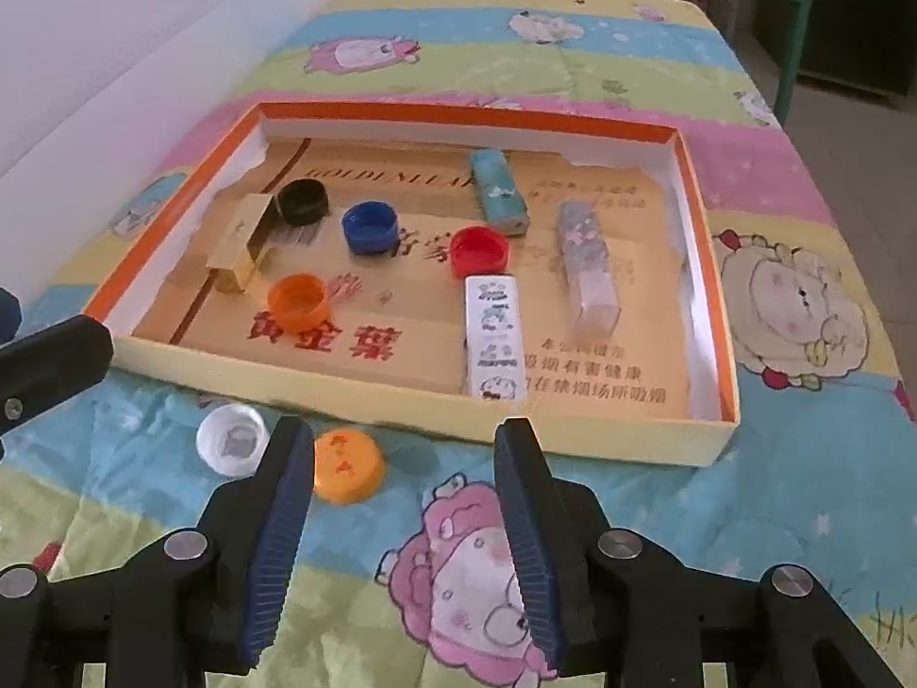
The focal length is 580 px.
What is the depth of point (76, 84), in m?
0.33
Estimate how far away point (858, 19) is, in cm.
141.3
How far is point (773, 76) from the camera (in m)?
1.65
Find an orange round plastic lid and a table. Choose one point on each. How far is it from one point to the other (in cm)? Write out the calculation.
Orange round plastic lid: pixel (347, 464), depth ≈ 21.5 cm
Table: pixel (608, 60), depth ≈ 50.5 cm
Offset across the image ≈ 35.3 cm
Depth offset = 50.5 - 21.5 = 29.0 cm
Distance = √(offset across the image² + depth offset²) = √(35.3² + 29.0²) = 45.7 cm
